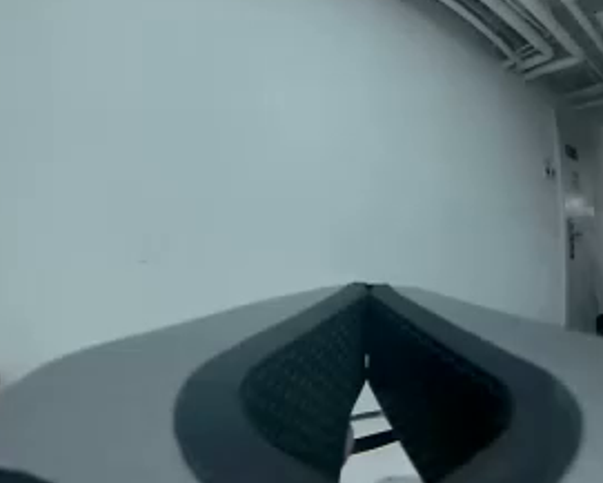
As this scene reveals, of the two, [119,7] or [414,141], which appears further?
[414,141]

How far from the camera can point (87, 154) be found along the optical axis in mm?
884

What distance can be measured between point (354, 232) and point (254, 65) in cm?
73.2

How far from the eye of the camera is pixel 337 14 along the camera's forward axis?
123.5cm

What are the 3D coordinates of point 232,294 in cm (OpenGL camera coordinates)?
(-21.4, -17.0, -110.0)

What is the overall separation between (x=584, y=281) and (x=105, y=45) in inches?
139.99

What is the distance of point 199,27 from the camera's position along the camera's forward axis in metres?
0.985

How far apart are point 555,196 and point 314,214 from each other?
212.3 centimetres

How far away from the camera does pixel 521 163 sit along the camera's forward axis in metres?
1.933

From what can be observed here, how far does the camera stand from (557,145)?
226.6cm

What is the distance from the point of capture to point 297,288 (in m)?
1.198

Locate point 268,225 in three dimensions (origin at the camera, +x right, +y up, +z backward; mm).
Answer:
(-111, 49, -1146)

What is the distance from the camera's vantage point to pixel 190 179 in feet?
3.358

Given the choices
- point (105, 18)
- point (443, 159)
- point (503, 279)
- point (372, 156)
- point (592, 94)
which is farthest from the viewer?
point (592, 94)

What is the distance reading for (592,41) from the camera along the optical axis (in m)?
1.570

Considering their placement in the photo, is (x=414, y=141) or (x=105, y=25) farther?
(x=414, y=141)

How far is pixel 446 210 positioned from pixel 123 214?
1.349 meters

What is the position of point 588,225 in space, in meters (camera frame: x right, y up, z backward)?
(2.636, -0.044, -2.520)

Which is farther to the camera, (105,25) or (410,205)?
(410,205)

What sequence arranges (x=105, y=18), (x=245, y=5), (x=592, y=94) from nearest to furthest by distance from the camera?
(x=105, y=18) < (x=245, y=5) < (x=592, y=94)

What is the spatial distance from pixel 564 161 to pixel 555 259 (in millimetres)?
918

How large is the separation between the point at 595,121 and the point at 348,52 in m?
3.751

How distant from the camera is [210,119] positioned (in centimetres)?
103.7
